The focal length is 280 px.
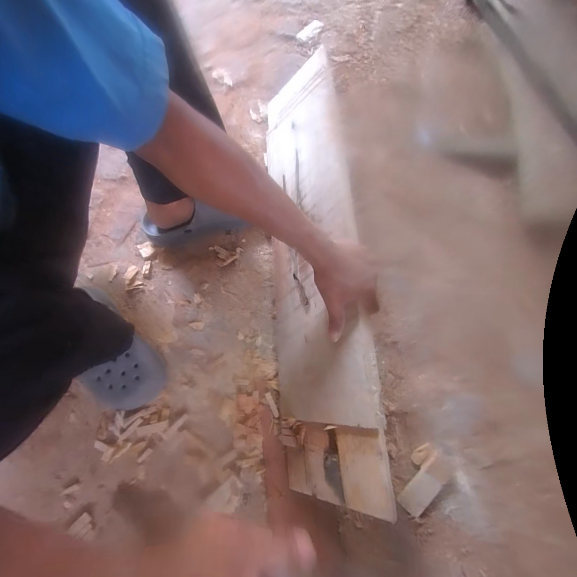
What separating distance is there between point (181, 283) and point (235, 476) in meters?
0.36

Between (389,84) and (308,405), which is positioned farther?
(389,84)

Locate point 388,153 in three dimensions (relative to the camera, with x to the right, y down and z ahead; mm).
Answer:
(241, -326, 667)

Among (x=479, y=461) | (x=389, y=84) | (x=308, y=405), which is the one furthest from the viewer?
(x=389, y=84)

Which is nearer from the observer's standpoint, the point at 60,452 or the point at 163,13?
the point at 163,13

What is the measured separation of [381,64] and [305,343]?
0.80 meters

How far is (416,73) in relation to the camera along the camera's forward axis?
771 mm

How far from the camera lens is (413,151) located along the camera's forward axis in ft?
2.18

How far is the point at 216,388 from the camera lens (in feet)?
1.69

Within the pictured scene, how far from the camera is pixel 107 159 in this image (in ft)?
2.15

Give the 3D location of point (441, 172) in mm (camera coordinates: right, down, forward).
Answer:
(360, -273, 648)

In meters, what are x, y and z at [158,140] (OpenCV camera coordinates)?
(-0.126, -0.143, 0.267)

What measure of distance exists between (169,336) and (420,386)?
49.6cm

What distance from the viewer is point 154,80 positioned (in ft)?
0.76

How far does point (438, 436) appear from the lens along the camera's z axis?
1.633 ft

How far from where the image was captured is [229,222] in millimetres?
583

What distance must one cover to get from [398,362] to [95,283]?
25.03 inches

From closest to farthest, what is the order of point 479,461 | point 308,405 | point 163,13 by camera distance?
point 163,13 → point 308,405 → point 479,461

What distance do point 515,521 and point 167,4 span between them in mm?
860

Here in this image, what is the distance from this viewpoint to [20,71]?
170 millimetres

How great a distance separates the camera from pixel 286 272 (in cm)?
52.3

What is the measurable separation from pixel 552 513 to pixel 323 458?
429mm

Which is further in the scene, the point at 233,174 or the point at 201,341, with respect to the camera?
the point at 201,341
